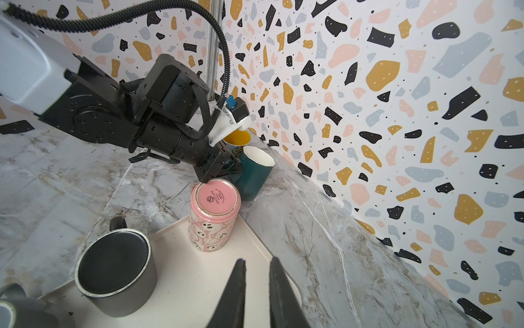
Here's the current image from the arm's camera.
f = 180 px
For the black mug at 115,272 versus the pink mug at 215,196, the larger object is the pink mug.
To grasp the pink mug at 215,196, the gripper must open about 3.0 inches.
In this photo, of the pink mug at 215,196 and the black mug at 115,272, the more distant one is the pink mug.
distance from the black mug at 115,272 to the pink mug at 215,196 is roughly 6.2 inches
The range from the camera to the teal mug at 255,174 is 16.3 inches.
